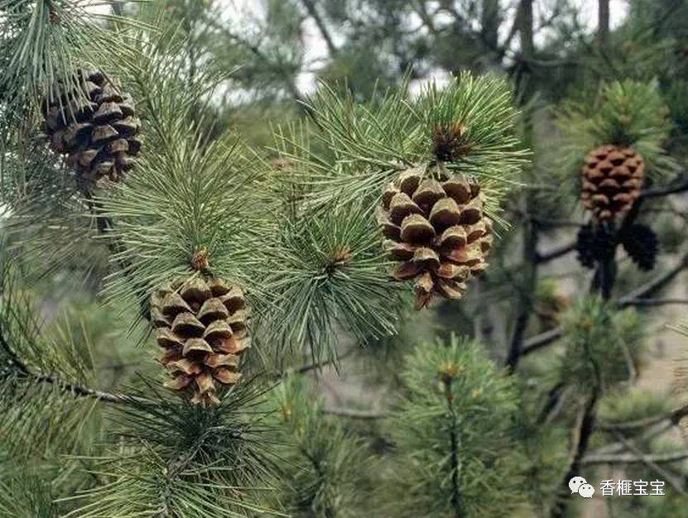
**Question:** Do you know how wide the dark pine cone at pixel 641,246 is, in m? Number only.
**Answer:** 0.05

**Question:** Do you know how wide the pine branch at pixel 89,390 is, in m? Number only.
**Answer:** 0.01

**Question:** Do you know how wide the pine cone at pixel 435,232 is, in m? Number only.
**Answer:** 0.09

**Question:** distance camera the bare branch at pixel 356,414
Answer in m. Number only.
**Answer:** 2.27

